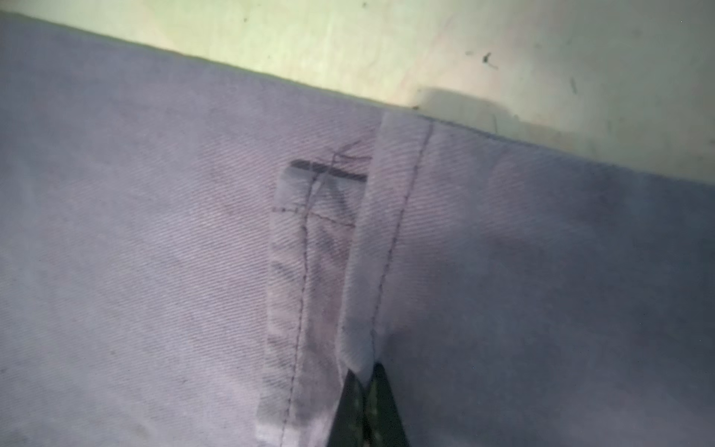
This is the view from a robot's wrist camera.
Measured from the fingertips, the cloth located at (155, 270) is 4 in away.
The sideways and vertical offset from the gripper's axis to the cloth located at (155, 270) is 3 in to the left and 1 in up.
